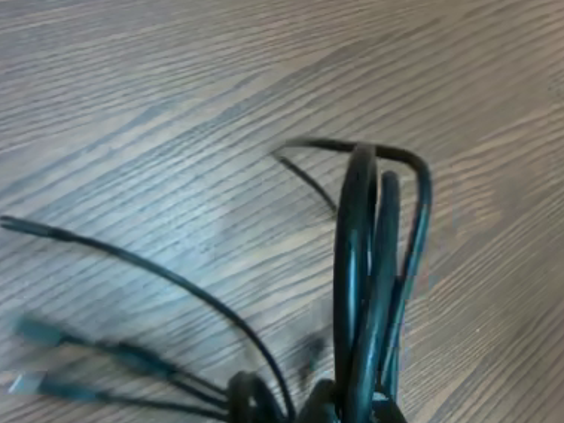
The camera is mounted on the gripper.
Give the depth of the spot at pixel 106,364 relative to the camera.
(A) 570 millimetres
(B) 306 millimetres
B

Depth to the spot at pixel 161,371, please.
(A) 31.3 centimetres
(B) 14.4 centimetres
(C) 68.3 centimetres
A

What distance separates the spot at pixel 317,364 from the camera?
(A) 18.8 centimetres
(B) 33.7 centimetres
B

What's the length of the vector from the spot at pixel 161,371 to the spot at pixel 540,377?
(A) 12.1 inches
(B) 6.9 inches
A

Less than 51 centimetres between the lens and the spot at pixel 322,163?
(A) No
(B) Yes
B

